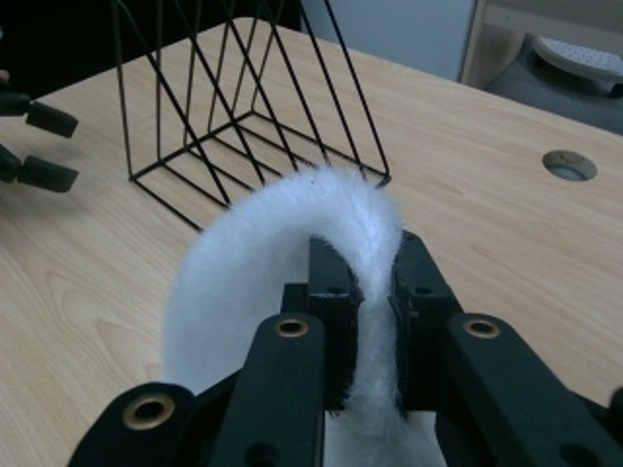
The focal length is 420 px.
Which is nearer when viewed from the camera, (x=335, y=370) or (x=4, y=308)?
(x=335, y=370)

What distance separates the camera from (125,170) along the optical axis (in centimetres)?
42.1

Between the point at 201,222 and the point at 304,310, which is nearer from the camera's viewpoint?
the point at 304,310

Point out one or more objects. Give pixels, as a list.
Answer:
- fluffy white hat (279, 246)

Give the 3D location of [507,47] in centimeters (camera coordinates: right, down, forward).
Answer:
(77.7, -73.8, 164.1)

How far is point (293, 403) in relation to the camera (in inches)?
2.11

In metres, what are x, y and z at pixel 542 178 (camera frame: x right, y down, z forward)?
(0.216, -0.052, 0.387)

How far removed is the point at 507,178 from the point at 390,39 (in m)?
1.358

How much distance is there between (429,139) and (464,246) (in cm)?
14.9

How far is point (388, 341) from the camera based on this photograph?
0.281 feet

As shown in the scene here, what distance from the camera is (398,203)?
372 mm

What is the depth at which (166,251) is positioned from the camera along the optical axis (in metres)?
0.344

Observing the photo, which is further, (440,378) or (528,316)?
(528,316)

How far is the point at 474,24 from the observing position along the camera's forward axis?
4.397ft

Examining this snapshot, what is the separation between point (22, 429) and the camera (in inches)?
9.84

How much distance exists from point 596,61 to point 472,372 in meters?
1.940

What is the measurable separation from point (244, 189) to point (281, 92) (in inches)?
7.17

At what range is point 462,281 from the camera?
0.310 m
